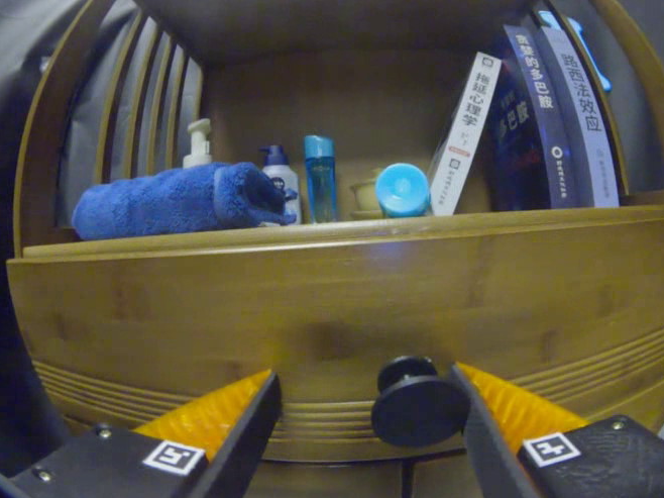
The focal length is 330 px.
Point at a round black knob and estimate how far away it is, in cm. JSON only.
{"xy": [418, 406], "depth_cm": 11.5}
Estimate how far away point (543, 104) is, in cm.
28.6
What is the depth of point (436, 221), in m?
0.157
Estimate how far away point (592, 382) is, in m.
0.154
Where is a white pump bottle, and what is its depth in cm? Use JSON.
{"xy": [198, 143], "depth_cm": 39.7}
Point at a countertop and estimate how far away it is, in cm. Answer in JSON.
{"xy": [566, 219], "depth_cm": 15.9}
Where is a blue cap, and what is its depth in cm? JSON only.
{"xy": [403, 190], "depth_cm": 19.5}
